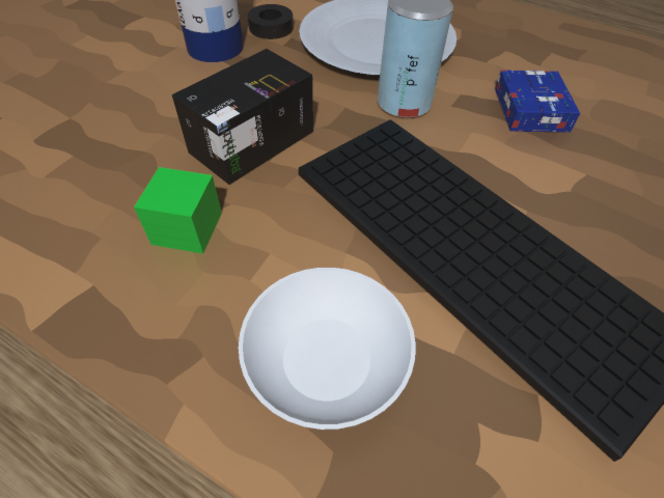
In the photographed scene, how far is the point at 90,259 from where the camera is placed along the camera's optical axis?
0.415m

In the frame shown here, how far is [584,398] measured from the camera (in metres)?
0.329

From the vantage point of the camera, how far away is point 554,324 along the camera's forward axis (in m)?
0.365

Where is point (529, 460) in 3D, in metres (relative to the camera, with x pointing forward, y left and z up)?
(0.319, -0.135, -0.144)

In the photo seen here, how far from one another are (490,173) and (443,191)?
0.076m

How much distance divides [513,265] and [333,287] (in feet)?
0.513

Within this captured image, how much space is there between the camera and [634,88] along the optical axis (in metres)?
0.596

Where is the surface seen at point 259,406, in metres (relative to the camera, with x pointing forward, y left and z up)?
(0.338, 0.052, -0.114)

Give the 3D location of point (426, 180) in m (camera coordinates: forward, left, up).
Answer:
(0.461, -0.094, 0.068)

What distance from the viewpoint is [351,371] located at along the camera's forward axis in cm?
35.1

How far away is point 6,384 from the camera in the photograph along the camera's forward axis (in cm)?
103.9

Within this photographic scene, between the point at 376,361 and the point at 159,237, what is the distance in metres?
0.218

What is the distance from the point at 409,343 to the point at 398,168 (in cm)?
20.2

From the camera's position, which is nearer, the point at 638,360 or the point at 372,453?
the point at 372,453

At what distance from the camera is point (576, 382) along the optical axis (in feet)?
1.103

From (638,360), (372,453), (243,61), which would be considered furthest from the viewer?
(243,61)

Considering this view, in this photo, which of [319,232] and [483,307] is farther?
[319,232]

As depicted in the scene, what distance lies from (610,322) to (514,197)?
155mm

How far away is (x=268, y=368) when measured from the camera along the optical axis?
342mm

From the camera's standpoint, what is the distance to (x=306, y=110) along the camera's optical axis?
0.498 metres

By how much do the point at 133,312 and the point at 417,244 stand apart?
0.247 metres

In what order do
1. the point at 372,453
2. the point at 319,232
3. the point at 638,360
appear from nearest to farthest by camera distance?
1. the point at 372,453
2. the point at 638,360
3. the point at 319,232

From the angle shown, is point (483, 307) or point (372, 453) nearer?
point (372, 453)
